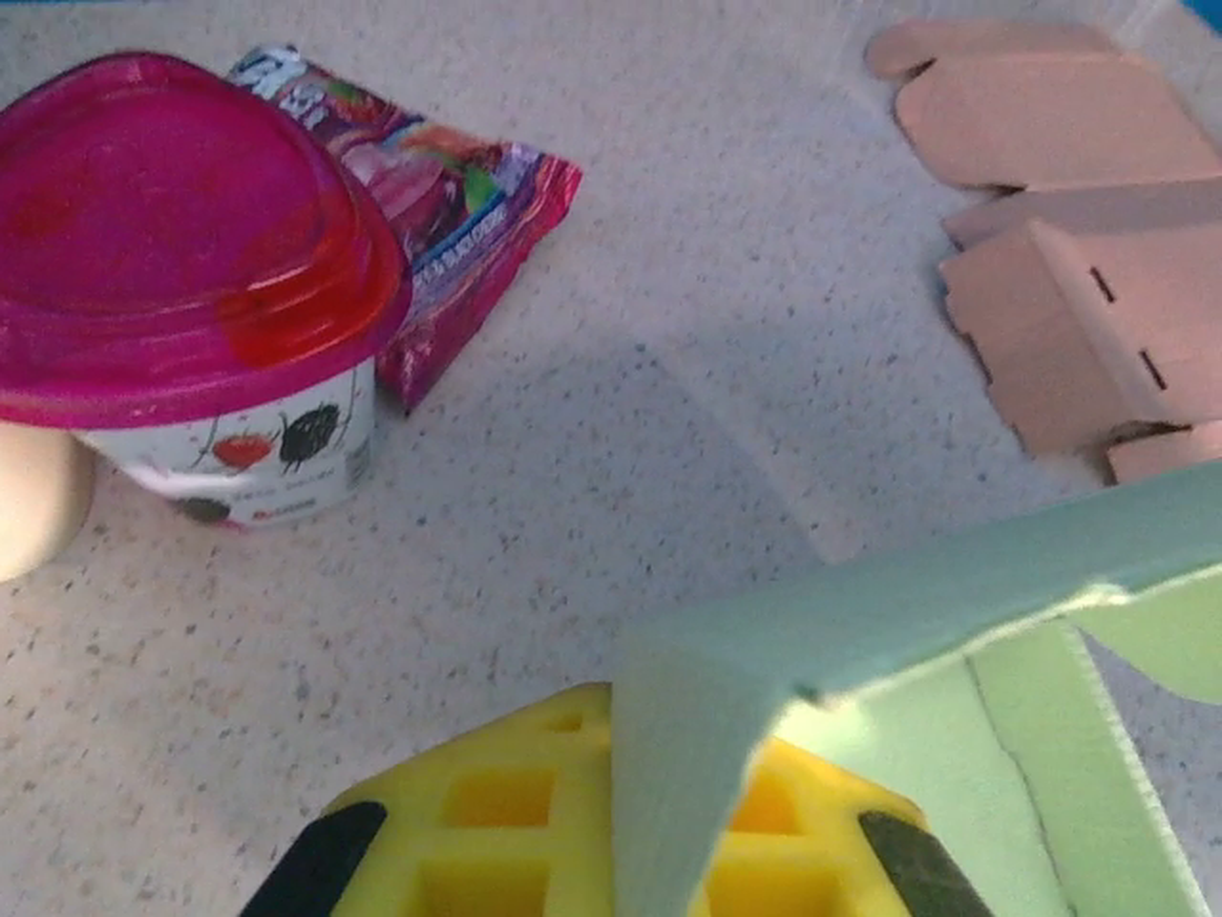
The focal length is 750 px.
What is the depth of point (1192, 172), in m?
0.403
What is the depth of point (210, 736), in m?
0.206
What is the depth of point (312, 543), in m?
0.238
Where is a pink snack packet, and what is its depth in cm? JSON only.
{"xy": [468, 201], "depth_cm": 27.2}
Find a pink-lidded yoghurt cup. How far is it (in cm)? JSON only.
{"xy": [201, 291], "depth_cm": 14.7}
